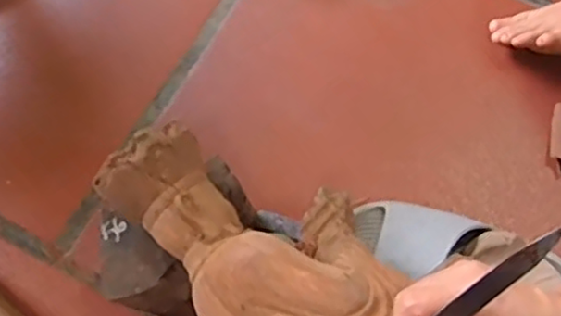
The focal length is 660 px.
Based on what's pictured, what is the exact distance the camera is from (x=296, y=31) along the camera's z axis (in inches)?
28.82

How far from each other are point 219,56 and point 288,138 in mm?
127

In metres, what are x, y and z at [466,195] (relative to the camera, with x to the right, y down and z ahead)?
(0.198, 0.040, 0.684)

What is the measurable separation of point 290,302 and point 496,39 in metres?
0.416

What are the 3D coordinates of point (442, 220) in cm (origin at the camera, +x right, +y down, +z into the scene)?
(15.8, 6.0, 62.4)

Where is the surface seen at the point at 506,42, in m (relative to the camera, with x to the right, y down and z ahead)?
(0.248, -0.127, 0.698)

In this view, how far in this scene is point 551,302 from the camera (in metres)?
0.407

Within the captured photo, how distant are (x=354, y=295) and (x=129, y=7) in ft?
1.619

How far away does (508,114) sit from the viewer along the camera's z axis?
0.707 meters

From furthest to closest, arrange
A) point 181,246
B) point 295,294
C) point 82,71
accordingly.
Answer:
point 82,71 → point 181,246 → point 295,294

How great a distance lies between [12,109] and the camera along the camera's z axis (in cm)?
78.1

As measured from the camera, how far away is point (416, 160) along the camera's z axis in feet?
2.287

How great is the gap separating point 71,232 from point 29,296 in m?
0.075

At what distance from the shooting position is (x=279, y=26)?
744mm

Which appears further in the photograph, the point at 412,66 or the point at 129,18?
the point at 129,18

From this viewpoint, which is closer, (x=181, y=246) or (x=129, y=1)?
(x=181, y=246)

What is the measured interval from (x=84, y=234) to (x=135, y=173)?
237 mm

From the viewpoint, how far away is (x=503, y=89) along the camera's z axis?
0.714 metres

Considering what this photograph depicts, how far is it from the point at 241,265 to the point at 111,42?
1.384 feet

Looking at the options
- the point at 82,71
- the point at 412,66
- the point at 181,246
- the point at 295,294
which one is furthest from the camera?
the point at 82,71

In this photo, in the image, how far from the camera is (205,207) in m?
0.513

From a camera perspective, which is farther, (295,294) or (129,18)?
(129,18)

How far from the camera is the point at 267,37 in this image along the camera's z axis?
2.441 ft
